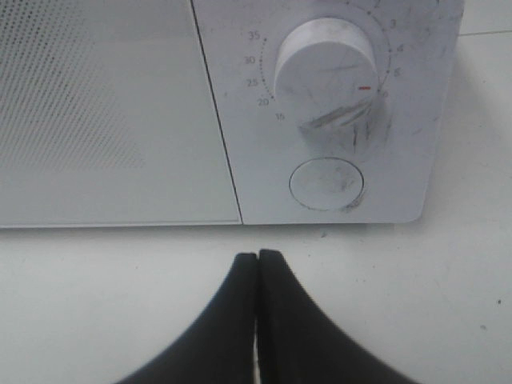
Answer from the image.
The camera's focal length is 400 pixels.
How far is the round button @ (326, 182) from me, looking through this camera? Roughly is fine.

20 cm

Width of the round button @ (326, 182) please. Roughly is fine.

4 cm

